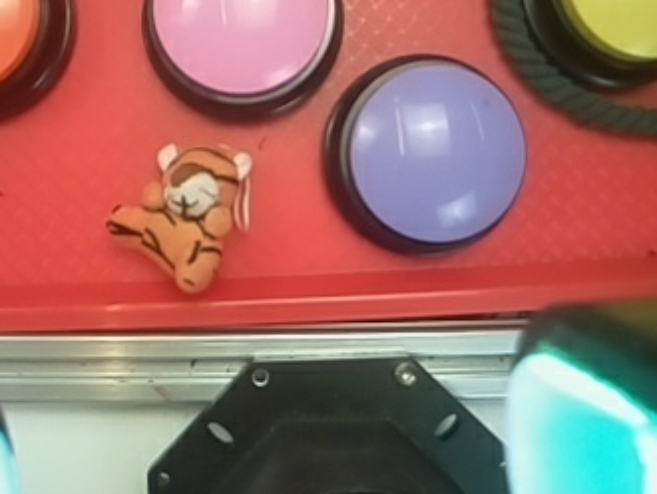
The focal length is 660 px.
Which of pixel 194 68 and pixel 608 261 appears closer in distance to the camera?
pixel 194 68

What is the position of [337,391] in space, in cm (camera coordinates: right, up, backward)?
(0.4, -5.7, -26.8)

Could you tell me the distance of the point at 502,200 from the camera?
0.264 m

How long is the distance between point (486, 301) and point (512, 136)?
0.233 feet

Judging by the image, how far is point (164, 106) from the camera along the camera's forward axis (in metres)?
0.279

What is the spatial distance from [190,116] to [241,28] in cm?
4.9

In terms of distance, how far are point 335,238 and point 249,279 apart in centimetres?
4.1

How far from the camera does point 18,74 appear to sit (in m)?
0.250

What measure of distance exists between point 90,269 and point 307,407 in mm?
109

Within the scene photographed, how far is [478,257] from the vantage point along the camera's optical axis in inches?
11.72

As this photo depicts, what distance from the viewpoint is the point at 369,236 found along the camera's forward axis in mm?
283

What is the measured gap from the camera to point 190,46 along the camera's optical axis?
0.251 metres

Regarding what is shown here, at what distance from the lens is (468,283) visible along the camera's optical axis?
0.288m

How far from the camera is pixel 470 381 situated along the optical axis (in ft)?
0.956

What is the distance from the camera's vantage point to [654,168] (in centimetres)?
30.3

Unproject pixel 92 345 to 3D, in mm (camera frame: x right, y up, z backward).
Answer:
(-99, -42, -275)

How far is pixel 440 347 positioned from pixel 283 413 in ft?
0.239

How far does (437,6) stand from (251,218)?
0.125 meters

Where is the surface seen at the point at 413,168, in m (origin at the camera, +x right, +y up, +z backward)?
(0.033, 0.030, -0.258)
